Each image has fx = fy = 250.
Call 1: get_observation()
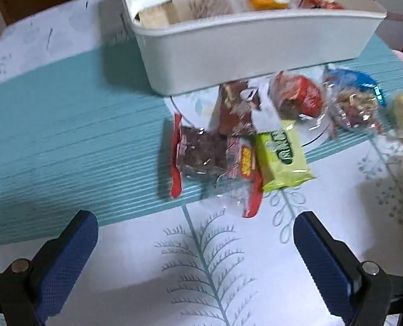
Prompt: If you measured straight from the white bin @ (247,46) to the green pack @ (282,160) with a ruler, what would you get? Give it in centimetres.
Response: 10.5 centimeters

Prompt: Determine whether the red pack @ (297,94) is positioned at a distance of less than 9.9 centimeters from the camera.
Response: nope

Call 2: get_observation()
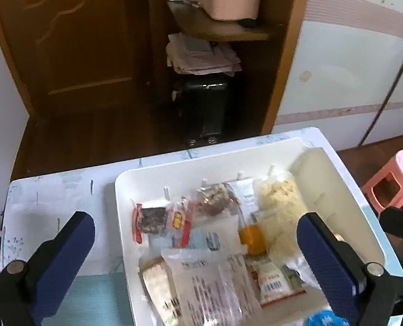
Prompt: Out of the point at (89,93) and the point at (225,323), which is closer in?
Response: the point at (225,323)

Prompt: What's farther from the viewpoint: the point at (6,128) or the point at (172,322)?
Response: the point at (6,128)

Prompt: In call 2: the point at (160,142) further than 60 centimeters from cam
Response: yep

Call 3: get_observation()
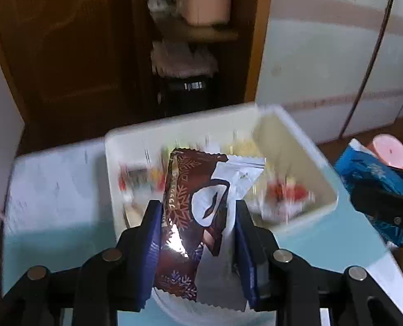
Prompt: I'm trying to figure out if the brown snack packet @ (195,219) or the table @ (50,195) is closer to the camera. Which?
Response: the brown snack packet

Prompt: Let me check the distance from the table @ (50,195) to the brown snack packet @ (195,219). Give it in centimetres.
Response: 41.8 centimeters

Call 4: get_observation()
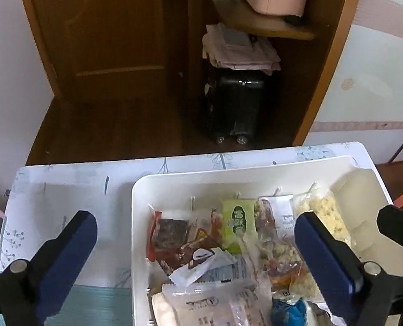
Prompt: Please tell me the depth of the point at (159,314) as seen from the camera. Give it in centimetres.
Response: 22.8 centimeters

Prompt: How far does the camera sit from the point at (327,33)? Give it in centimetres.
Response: 58.9 centimeters

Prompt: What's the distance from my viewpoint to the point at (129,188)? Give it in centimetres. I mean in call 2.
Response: 33.9 centimeters

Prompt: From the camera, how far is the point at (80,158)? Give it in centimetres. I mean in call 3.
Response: 48.0 centimeters

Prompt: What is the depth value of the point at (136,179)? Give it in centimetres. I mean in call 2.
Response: 33.7 centimeters

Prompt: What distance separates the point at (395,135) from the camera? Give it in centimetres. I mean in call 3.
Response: 158.7 centimeters

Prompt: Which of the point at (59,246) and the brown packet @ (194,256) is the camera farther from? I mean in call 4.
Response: the brown packet @ (194,256)

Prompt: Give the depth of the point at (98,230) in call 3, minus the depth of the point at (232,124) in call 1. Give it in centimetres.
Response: 17.4 centimeters

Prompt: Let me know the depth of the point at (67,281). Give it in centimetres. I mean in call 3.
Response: 7.4 centimeters

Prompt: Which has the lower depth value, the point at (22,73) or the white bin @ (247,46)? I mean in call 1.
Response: the white bin @ (247,46)

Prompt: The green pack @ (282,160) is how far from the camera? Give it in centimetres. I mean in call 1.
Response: 19.5 centimeters

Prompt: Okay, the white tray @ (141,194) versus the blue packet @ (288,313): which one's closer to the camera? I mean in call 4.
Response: the blue packet

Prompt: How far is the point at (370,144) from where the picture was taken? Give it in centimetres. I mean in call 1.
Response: 22.4 centimeters

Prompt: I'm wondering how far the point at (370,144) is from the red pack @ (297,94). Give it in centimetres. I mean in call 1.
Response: 10.2 centimeters

